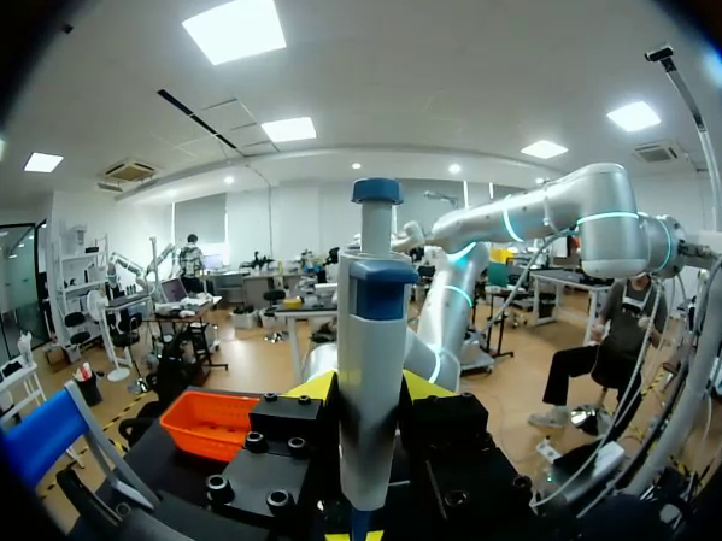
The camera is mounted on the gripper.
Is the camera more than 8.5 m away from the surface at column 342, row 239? no
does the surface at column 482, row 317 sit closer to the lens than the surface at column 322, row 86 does no
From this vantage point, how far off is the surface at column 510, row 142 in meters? 2.94 m
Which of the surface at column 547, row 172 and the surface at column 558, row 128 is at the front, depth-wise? the surface at column 558, row 128
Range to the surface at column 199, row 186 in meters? 3.95 m
